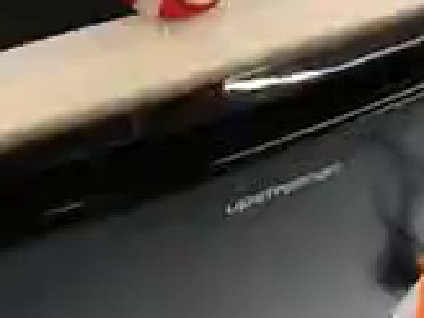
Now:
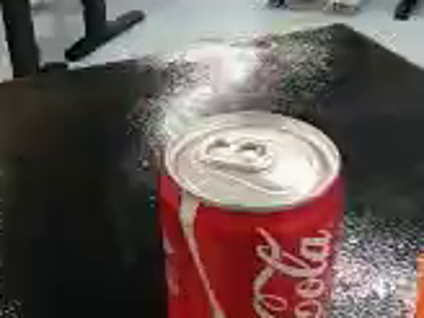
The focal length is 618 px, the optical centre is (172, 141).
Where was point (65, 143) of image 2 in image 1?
out of view
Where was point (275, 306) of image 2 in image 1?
out of view
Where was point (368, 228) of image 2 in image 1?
out of view
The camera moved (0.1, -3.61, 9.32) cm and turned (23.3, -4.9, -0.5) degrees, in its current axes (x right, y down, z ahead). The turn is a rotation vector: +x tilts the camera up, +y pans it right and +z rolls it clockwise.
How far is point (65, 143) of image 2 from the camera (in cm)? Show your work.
In image 1: out of view, so can't triangulate
Depth ≈ 42.7 cm
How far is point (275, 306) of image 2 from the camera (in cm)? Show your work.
In image 1: out of view, so can't triangulate
Depth ≈ 18.7 cm
